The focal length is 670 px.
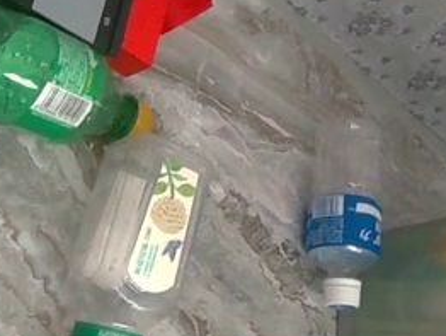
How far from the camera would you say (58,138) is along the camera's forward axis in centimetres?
40.4

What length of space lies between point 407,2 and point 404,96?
0.536 feet

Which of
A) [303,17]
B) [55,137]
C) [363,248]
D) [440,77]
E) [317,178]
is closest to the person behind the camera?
[55,137]

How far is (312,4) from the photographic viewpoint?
65.8 centimetres

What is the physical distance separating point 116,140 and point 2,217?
0.079m

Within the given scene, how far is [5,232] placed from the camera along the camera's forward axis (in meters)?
0.404

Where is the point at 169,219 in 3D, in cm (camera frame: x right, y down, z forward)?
(-3.0, 3.0, 40.6)

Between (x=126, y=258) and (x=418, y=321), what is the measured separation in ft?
0.856

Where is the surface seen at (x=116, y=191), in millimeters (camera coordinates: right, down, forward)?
(-60, 14, 406)

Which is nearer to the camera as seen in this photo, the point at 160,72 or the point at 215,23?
the point at 160,72

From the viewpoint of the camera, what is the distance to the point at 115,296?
0.390 meters

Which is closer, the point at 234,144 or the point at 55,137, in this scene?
the point at 55,137

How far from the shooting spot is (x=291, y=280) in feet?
1.844

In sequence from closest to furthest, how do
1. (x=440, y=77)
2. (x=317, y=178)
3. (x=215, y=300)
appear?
(x=215, y=300)
(x=317, y=178)
(x=440, y=77)

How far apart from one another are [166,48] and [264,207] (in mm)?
150

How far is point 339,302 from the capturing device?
54.0 centimetres

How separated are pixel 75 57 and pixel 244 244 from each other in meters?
0.214

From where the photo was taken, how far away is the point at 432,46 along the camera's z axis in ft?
2.231

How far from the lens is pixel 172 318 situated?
472 millimetres

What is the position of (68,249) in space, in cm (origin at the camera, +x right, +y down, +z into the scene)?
(-9.2, 4.9, 42.9)

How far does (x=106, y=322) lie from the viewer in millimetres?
393

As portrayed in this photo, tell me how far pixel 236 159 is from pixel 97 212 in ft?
0.524

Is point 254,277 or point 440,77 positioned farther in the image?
point 440,77
